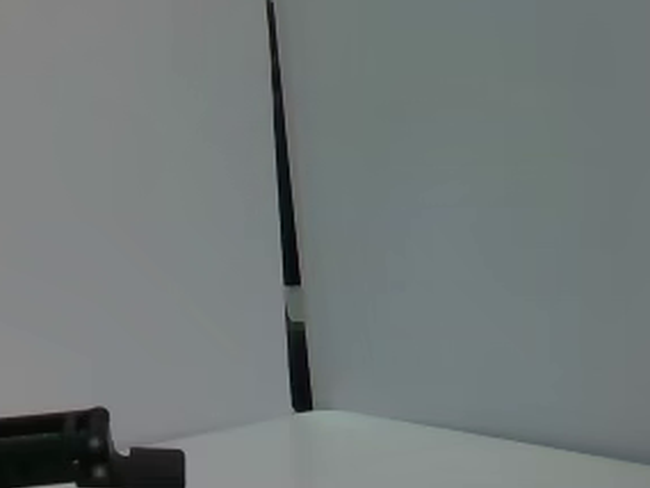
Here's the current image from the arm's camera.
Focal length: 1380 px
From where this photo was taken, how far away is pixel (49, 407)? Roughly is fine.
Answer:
~888 millimetres
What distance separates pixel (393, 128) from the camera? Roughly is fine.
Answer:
~882 millimetres
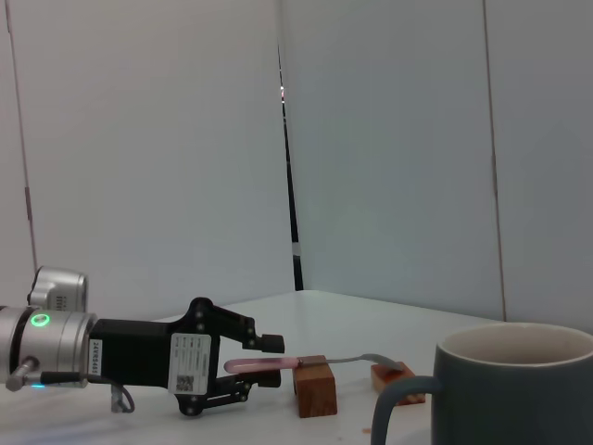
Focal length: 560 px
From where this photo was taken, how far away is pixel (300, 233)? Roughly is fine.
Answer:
~987 millimetres
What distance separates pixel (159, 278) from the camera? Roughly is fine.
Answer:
~860 millimetres
